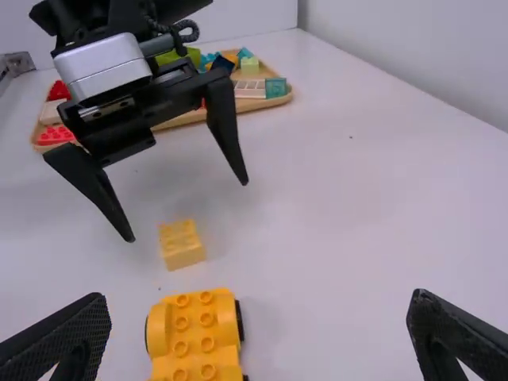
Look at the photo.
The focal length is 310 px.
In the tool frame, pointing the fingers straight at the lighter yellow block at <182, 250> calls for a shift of 5.8cm left and 7.5cm down.
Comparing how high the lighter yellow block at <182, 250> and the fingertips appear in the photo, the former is higher.
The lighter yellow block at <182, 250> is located 16.3cm from the end effector's fingertips.
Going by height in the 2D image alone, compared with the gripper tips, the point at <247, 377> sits lower.
